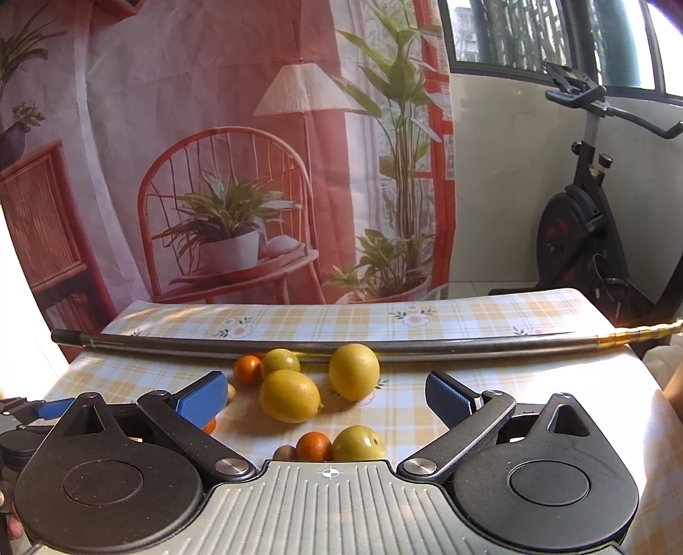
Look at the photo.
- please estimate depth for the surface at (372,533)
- Looks like 0.040 meters.
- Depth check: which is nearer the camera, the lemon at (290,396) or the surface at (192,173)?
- The lemon at (290,396) is in front.
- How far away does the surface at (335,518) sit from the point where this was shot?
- 0.043 meters.
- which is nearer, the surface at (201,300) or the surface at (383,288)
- The surface at (201,300) is closer to the camera.
